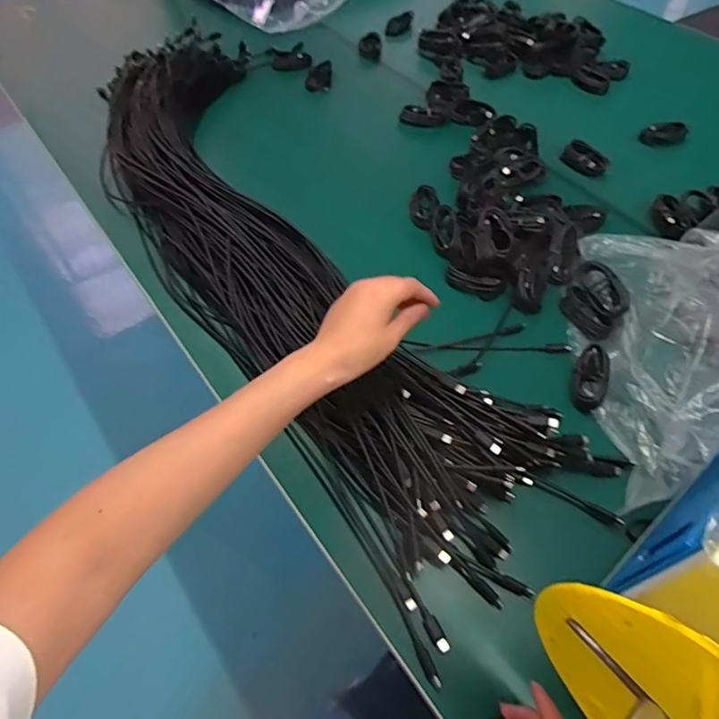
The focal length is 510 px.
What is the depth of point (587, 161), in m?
0.78
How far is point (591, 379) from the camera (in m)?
0.55
